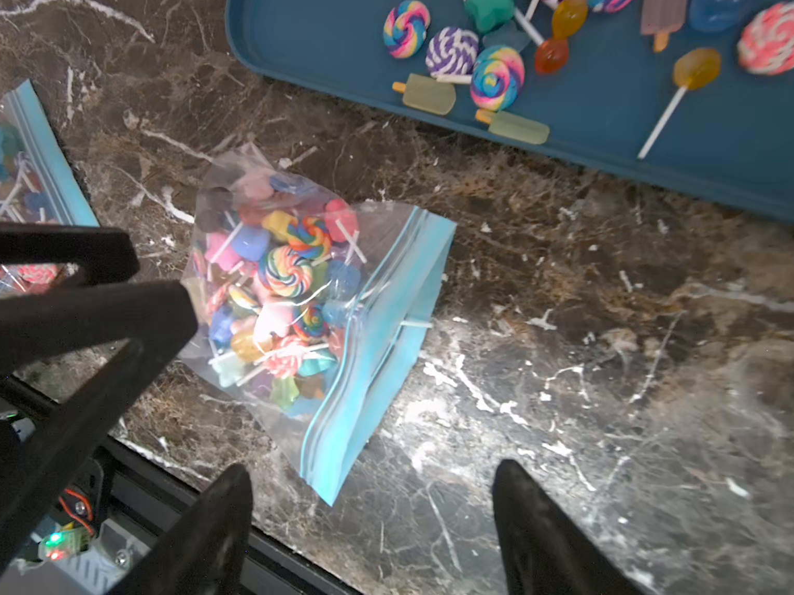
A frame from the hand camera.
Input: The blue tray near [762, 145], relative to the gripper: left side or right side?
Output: right
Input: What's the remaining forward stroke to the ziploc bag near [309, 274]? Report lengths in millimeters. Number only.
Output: 113
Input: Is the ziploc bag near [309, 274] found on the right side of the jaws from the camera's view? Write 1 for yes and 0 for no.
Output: 0
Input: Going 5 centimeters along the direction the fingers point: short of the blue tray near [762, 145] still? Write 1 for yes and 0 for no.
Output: 1
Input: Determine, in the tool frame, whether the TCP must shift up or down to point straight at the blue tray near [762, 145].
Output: up
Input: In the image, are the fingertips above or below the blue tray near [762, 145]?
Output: below
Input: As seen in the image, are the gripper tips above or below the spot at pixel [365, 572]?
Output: above
